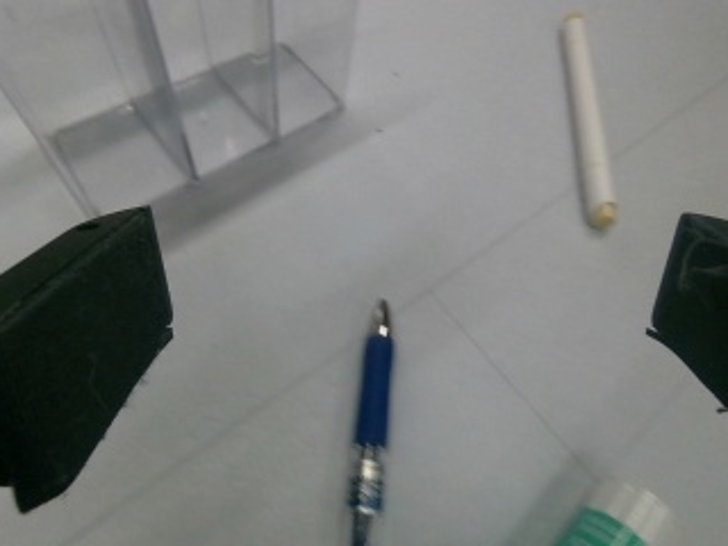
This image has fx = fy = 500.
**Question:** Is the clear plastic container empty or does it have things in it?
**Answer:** It looks empty

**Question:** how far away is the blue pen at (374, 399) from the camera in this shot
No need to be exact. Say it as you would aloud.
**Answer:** Seven inches.

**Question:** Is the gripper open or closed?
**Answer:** The gripper is open, with its two dark jaws far apart.

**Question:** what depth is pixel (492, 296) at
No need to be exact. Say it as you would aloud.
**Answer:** Eight inches.

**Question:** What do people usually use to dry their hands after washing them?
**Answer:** A towel

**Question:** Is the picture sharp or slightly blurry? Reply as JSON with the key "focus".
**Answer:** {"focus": "slightly blurry"}

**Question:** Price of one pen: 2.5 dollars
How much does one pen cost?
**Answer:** 2.5 dollars

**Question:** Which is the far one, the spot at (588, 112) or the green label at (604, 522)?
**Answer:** The spot at (588, 112).

